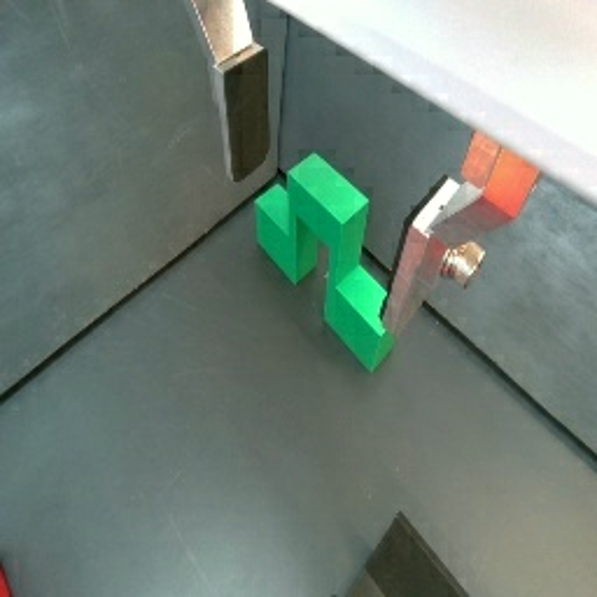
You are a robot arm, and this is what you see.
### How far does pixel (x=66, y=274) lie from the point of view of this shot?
12.9 in from the camera.

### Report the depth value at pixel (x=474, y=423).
12.1 in, roughly.

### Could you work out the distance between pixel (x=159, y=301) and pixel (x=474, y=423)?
It comes to 11.8 in.

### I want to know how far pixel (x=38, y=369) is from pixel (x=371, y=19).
roughly 14.2 in

